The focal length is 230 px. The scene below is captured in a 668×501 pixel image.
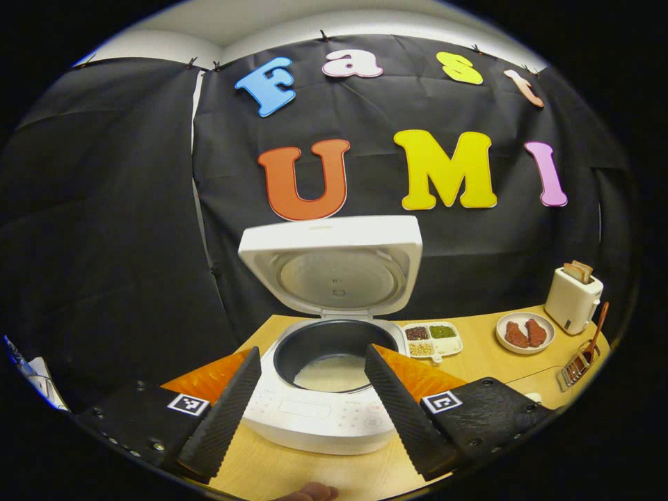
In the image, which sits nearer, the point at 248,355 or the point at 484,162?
the point at 248,355

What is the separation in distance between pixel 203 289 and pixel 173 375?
41.0cm

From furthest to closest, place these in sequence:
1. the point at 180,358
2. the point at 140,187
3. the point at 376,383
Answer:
1. the point at 180,358
2. the point at 140,187
3. the point at 376,383

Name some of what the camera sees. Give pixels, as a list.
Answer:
- white rice cooker (321, 418)
- holder (577, 367)

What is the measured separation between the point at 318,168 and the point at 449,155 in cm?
41.4

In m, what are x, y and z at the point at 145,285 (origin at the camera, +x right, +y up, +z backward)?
(-0.580, -0.121, -0.494)

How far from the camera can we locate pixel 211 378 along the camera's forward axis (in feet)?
0.285

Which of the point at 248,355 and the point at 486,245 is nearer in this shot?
the point at 248,355

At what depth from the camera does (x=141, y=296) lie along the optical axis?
47.8cm

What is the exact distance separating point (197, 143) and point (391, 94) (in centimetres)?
71.0

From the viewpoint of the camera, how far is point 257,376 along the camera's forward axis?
4.68 inches

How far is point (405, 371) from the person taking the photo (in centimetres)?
10.3

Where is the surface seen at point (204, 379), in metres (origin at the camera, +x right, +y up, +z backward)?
(-0.067, -0.078, -0.084)

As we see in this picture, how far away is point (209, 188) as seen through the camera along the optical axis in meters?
0.674

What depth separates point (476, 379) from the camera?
0.309 metres

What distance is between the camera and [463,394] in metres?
0.063

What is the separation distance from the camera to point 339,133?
0.602 meters

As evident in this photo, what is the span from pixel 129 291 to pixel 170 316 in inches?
7.08
